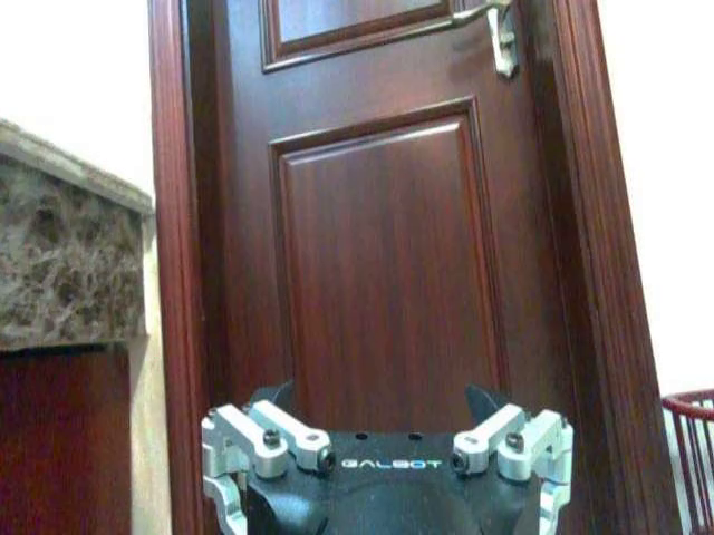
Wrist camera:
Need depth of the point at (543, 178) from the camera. 742 mm
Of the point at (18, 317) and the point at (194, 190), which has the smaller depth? the point at (18, 317)
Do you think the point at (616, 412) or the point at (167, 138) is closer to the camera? the point at (616, 412)
